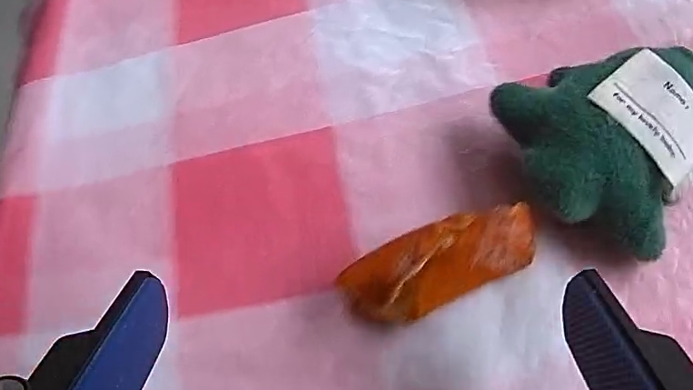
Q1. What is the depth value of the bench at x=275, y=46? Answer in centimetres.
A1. About 20.5 cm.

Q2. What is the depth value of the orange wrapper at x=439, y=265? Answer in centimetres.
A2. About 13.2 cm.

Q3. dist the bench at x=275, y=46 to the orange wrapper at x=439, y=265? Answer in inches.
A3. About 4.3 in.

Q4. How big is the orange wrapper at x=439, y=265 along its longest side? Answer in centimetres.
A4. About 5.2 cm.

